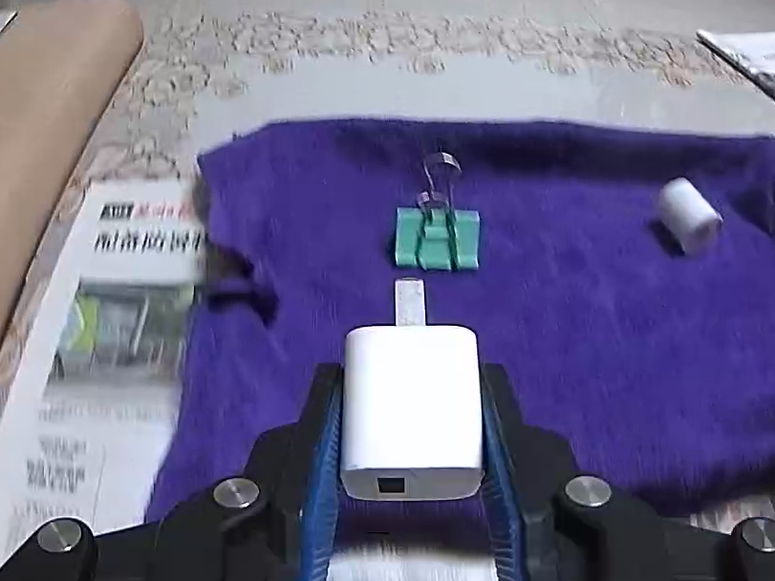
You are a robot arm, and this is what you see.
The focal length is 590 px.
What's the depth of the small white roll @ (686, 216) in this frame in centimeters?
30.2 cm
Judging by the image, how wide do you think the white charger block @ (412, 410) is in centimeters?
2.5 cm
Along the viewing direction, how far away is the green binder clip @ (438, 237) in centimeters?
29.0 cm
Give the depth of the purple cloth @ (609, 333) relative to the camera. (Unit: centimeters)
27.0 cm
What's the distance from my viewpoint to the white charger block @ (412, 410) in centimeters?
10.1 cm
